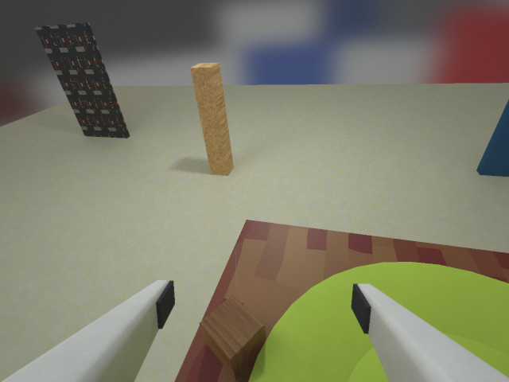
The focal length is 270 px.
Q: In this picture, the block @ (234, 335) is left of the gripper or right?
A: Left.
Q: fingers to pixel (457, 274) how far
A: Around 18.2 cm.
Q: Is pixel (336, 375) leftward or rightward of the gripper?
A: Right.
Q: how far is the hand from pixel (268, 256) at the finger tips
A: Around 12.5 cm.
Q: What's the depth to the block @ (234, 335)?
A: Around 18.1 cm.
